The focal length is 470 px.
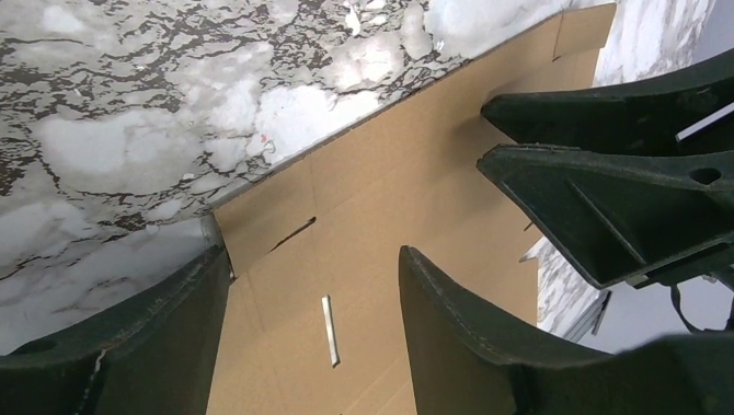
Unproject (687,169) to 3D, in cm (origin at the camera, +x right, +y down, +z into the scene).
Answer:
(12.0, -1.5, 18.4)

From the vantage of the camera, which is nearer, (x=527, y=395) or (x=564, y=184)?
(x=527, y=395)

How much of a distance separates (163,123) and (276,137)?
39 millimetres

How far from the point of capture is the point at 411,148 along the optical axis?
0.689 feet

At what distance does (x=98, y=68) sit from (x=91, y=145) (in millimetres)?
18

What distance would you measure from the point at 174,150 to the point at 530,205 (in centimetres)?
15.6

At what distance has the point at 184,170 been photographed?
0.423ft

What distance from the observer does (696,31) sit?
1.903 feet

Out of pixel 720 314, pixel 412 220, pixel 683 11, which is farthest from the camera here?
pixel 720 314

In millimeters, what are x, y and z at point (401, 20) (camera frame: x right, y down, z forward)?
(13, -69, 174)

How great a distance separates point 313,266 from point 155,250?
2.81 inches

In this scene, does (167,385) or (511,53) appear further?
(511,53)

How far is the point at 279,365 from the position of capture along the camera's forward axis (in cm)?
19.8

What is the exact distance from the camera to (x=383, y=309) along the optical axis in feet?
0.812

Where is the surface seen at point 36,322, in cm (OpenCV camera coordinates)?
(-8.3, 2.9, 11.3)

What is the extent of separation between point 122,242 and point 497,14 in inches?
7.49

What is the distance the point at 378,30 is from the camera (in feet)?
0.547

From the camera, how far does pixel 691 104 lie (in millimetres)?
223

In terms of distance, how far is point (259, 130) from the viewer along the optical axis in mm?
144

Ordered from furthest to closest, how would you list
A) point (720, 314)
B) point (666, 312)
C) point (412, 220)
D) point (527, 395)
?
point (666, 312) → point (720, 314) → point (412, 220) → point (527, 395)

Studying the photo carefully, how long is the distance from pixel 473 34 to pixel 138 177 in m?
0.159

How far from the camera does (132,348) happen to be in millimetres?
73
